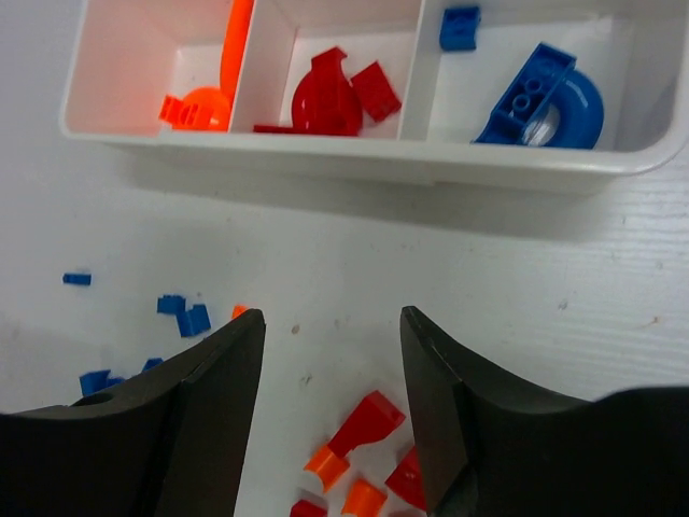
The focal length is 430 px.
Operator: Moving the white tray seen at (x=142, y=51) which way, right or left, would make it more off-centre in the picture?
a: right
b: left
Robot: b
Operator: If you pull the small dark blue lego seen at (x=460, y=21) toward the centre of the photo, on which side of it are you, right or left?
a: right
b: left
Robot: b
